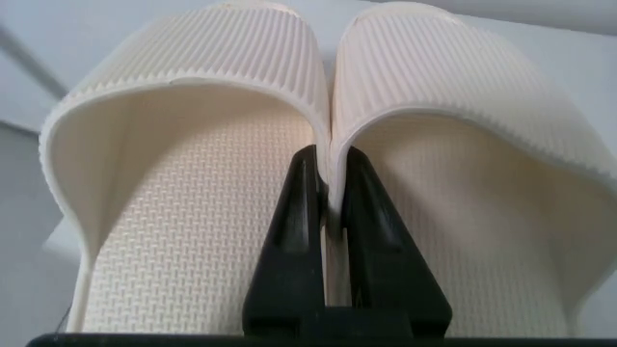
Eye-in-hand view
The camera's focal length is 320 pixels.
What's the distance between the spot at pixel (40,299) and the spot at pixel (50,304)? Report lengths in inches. 1.9 inches
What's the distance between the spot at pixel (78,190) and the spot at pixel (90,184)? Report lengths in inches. 0.3 inches
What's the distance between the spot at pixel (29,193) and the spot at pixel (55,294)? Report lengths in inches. 17.7 inches
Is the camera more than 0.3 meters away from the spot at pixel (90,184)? no
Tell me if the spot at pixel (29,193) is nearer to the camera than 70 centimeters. no
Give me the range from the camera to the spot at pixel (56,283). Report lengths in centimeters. 103.1 centimeters
